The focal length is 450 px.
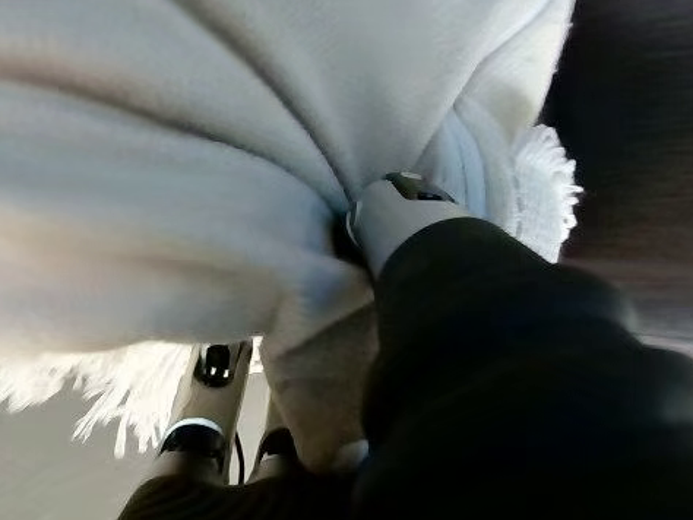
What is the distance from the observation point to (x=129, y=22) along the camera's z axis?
69 millimetres

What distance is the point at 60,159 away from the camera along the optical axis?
6.8 centimetres

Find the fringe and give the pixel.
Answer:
[551,186]

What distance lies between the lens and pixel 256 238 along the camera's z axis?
0.248ft

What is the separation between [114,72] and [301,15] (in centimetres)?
3.4

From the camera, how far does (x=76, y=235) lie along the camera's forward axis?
70mm

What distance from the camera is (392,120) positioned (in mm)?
91

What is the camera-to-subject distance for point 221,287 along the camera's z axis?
0.08 meters

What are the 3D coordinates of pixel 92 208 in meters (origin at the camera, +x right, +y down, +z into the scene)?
(-0.041, -0.008, 0.069)

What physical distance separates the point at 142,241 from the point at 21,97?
29 mm

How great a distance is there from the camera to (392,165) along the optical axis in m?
0.09

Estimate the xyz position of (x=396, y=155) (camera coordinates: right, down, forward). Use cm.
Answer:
(1.0, -2.2, 9.3)

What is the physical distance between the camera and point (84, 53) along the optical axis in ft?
0.22
